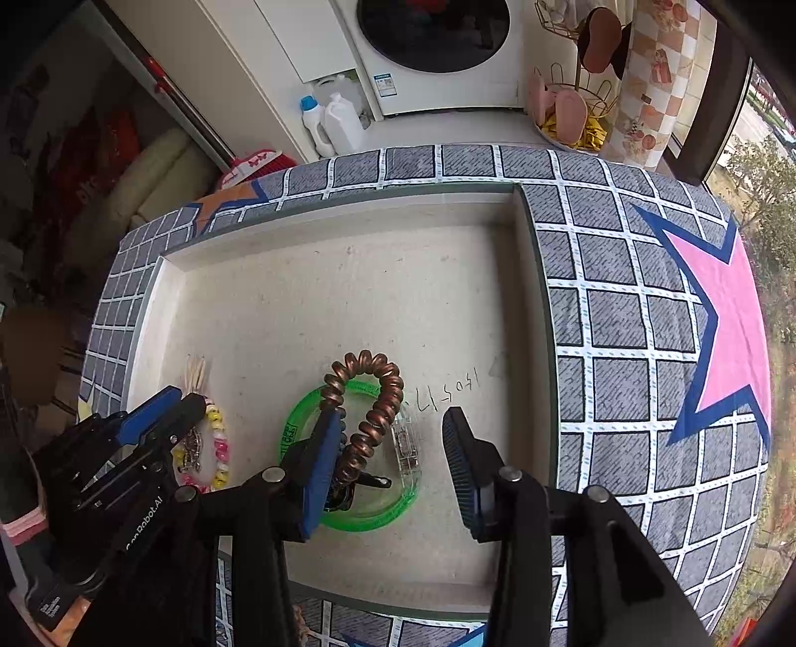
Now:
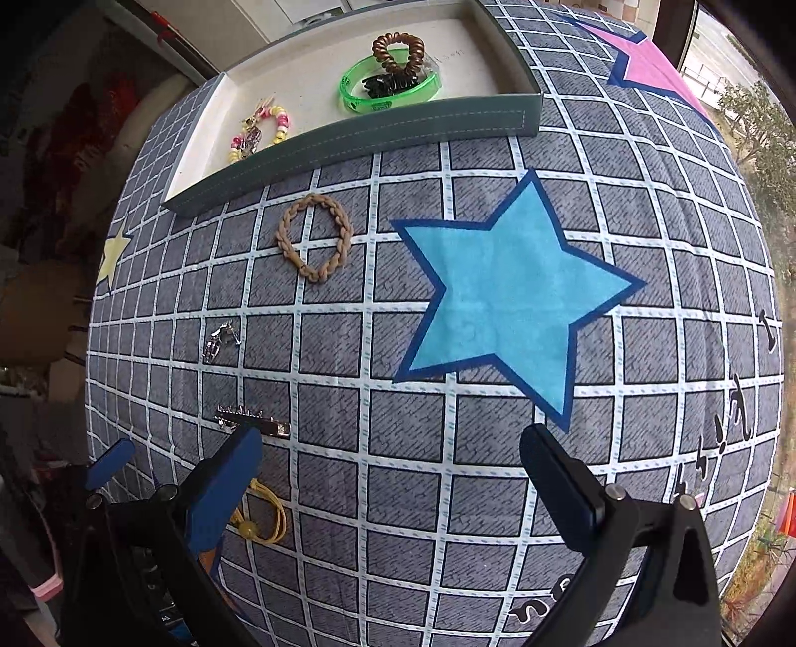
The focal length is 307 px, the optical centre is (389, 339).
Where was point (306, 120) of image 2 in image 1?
[247, 456]
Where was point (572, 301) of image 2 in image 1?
out of view
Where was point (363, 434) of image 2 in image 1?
out of view
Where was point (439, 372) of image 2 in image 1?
out of view
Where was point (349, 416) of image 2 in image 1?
out of view
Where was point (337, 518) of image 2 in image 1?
out of view
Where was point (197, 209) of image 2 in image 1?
hidden
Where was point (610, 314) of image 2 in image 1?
out of view
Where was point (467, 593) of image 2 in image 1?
out of view
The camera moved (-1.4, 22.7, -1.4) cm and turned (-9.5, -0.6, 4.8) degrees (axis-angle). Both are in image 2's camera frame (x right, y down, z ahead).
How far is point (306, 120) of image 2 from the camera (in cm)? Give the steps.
In image 1: (247, 456)
Lens distortion: too large to triangulate
Depth by eye ≈ 19.1 cm
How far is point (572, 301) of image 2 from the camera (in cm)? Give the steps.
In image 1: out of view, so can't triangulate
Depth by eye ≈ 13.0 cm
